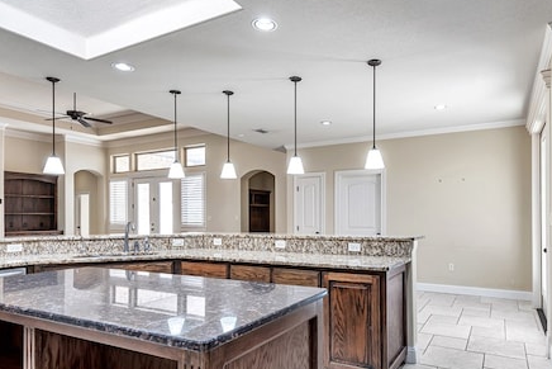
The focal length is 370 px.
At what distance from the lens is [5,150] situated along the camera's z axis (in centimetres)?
849

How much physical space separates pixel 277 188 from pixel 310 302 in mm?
6074

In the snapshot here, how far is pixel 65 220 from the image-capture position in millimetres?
8671

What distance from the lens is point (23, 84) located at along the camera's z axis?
6.05m

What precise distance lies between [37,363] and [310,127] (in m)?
4.88

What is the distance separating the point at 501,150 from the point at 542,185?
943mm

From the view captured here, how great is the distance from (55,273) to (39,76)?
248cm

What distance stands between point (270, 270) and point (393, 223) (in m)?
3.53

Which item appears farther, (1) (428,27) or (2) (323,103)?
(2) (323,103)

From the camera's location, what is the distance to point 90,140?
9.18 meters

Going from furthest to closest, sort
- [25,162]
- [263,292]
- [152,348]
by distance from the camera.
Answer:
[25,162], [263,292], [152,348]

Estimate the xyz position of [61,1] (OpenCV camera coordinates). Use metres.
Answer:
(-1.59, -1.36, 3.14)

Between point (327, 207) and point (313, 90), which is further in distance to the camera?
point (327, 207)

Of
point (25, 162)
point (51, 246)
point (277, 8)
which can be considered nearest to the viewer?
point (277, 8)

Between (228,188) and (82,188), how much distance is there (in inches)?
175

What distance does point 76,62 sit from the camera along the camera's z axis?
363 cm

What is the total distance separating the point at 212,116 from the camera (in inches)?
212

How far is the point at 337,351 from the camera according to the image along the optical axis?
2757mm

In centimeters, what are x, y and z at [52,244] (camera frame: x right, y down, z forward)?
(-222, 62, 402)

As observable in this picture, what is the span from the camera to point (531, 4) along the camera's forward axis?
2.29 metres

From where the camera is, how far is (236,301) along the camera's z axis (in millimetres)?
1555

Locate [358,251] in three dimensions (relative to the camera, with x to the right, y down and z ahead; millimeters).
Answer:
(782, 629, 3345)

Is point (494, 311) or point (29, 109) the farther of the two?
point (29, 109)
